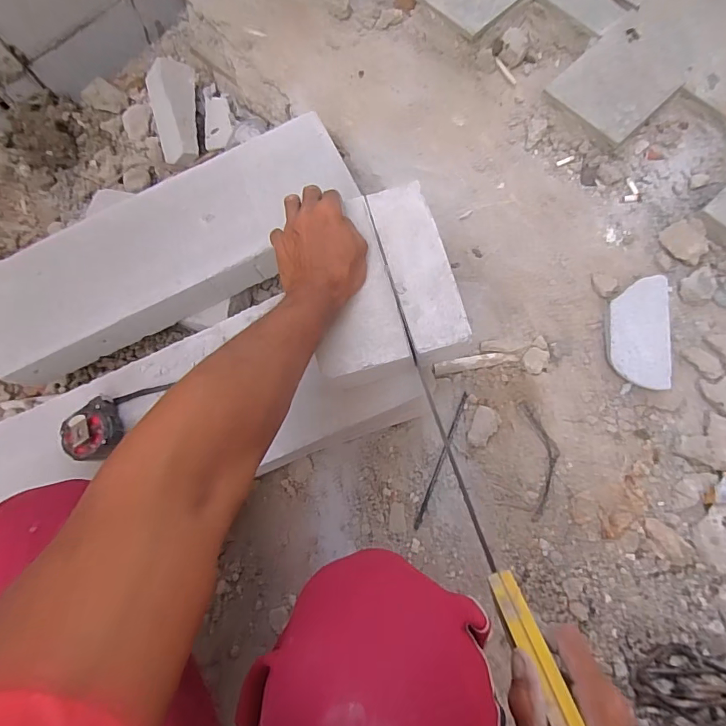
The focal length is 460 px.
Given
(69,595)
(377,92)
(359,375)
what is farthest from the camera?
(377,92)

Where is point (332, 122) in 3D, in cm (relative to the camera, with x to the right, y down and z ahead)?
(-5.4, -42.1, 78.6)

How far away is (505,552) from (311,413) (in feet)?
1.012

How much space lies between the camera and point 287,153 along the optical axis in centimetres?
65.7

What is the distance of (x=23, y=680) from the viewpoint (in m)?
0.162

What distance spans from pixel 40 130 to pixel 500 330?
2.967 ft

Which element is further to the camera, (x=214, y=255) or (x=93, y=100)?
(x=93, y=100)

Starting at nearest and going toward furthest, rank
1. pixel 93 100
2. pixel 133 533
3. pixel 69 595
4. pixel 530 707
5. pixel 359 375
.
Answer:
pixel 69 595 → pixel 133 533 → pixel 530 707 → pixel 359 375 → pixel 93 100

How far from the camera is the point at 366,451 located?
0.669m

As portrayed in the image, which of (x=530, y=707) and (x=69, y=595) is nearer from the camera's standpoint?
(x=69, y=595)

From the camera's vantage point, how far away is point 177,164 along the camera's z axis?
33.67 inches

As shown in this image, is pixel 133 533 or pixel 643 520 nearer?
pixel 133 533

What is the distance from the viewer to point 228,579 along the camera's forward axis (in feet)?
2.094

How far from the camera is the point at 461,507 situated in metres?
0.632

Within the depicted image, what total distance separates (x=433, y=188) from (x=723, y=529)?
609mm

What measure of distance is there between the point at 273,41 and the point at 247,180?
0.350 m

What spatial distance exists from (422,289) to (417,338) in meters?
0.053

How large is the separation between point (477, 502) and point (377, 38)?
0.809 m

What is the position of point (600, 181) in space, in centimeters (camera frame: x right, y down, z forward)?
(36.7, -28.2, 70.1)

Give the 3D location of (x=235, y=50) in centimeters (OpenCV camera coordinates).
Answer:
(-23.8, -58.4, 83.3)

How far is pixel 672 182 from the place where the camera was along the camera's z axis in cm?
69.3

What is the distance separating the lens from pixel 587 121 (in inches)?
26.98

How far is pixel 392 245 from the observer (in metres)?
0.493
